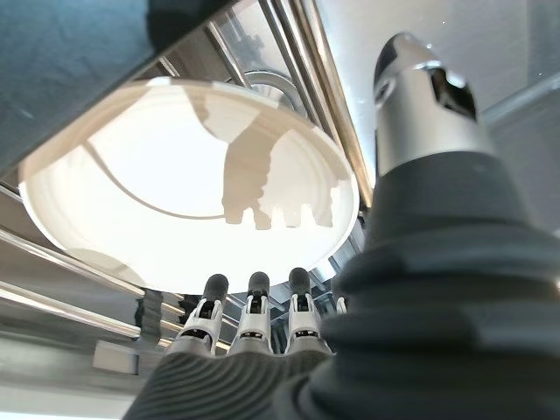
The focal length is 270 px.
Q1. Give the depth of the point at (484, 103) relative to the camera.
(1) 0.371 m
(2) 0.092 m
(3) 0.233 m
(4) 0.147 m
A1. 1

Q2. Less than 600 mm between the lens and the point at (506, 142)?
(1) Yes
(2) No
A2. 1

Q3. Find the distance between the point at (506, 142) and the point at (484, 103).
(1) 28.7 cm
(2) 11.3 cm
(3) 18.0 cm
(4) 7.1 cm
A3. 4

